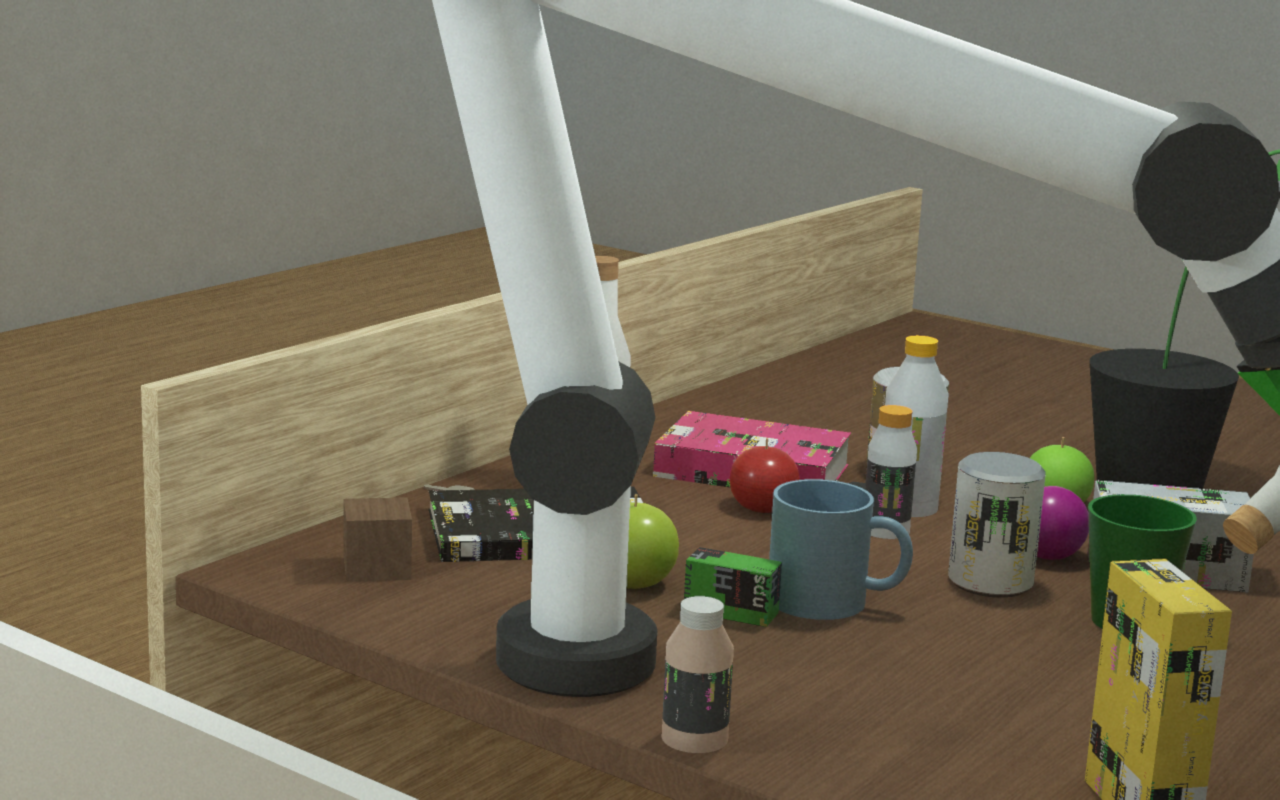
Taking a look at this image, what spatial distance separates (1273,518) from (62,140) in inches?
157.04

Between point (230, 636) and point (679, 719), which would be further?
point (230, 636)

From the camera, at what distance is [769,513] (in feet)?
6.22

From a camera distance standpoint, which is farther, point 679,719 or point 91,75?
point 91,75

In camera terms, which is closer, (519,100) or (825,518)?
(519,100)

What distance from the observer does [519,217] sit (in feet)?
4.65

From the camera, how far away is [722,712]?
141.3 centimetres

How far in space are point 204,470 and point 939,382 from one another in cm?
68.1

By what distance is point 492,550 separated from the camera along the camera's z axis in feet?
5.73

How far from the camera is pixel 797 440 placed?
78.78 inches

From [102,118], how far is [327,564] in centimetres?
347.9

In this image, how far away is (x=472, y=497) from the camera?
1847 mm

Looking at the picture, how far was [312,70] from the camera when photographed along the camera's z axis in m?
5.48

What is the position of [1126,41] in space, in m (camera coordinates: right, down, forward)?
(1.200, -0.884, 4.927)

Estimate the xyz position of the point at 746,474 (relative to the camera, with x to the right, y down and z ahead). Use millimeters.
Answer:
(100, 70, 1868)

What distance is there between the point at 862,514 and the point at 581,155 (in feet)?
14.63

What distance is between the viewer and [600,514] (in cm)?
147.7
